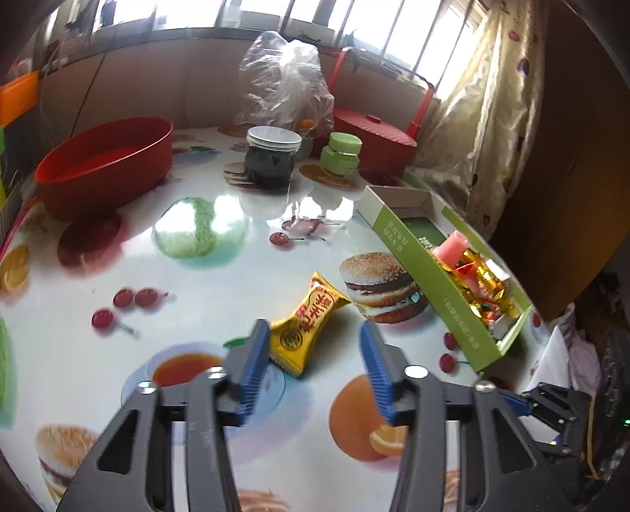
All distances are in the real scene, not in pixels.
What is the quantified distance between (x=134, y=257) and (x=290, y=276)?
14.1cm

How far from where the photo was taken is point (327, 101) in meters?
0.348

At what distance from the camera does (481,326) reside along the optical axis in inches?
6.85

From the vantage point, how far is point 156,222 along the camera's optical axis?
20.2 centimetres

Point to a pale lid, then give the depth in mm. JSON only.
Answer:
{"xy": [274, 137], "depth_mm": 266}

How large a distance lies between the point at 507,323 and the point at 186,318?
0.352 metres

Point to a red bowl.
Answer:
(106,166)

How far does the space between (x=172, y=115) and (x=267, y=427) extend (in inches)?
21.12

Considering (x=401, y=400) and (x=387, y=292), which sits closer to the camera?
(x=401, y=400)

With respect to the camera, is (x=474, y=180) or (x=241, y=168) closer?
(x=241, y=168)

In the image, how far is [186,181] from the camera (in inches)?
10.19

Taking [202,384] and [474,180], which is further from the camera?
[474,180]

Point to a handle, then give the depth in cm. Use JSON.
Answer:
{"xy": [423, 110], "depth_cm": 43.2}

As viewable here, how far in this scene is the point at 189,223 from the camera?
8.42 inches

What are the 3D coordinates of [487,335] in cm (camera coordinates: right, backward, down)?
(15.6, -16.8, 6.3)

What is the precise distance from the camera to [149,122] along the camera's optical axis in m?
0.268

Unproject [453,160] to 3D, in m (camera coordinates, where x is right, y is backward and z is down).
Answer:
(0.483, -0.675, -0.359)

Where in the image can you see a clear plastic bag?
(287,86)

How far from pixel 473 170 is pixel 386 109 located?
326mm

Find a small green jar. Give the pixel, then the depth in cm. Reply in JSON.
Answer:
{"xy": [340, 156], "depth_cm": 33.4}

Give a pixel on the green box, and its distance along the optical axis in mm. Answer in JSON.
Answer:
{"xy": [425, 272], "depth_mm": 227}

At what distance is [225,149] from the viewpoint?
34.4 centimetres

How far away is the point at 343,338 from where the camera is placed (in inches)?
6.97
